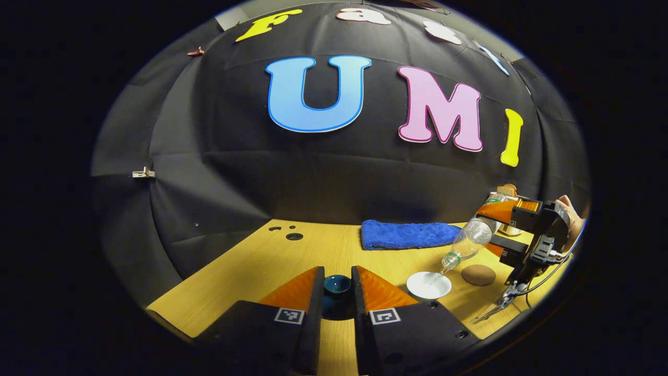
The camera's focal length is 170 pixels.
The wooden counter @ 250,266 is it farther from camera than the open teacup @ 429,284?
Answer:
yes
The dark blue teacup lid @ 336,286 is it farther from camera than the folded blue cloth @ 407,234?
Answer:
no
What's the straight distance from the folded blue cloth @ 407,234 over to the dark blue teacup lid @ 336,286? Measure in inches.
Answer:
It comes to 17.0 in.
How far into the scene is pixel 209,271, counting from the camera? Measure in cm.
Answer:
The camera is 22.7 cm from pixel 209,271.
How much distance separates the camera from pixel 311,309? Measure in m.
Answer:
0.072 m.
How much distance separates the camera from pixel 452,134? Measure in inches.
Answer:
About 16.2 in.
